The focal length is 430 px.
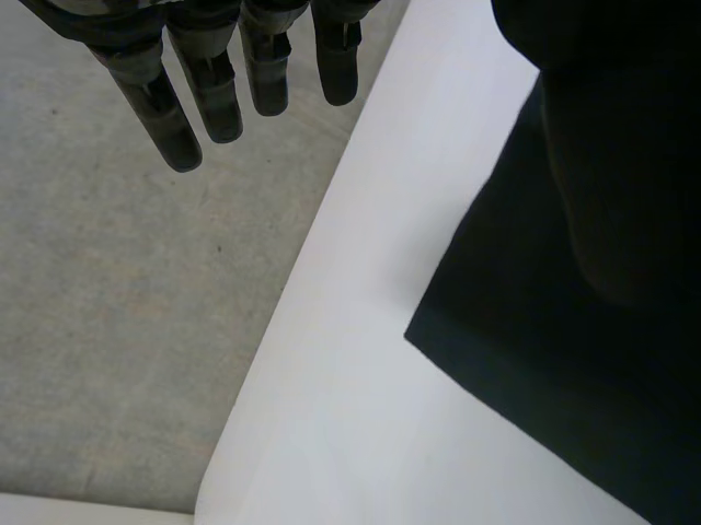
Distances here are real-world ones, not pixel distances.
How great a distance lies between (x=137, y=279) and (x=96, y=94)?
0.707ft

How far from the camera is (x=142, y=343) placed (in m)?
0.542

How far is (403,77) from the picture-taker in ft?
1.706

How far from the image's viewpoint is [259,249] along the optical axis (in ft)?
1.890

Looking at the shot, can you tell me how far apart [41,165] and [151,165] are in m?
0.112

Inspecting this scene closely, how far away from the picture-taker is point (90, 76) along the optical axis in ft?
1.541

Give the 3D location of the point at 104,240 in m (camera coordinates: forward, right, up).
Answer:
(0.505, -0.292, 0.031)

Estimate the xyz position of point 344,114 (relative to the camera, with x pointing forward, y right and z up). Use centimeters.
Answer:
(58.5, -1.0, 20.7)

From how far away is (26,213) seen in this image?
0.471 metres

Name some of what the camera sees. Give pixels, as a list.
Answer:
- shorts [548,361]

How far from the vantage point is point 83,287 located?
19.89 inches

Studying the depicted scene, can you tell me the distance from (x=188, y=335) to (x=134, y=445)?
6.45 inches

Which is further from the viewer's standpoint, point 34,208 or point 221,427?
point 221,427

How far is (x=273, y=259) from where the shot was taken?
585 mm

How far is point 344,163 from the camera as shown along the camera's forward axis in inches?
22.69

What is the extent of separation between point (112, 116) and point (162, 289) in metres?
0.210

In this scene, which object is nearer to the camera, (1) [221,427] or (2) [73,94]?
(2) [73,94]
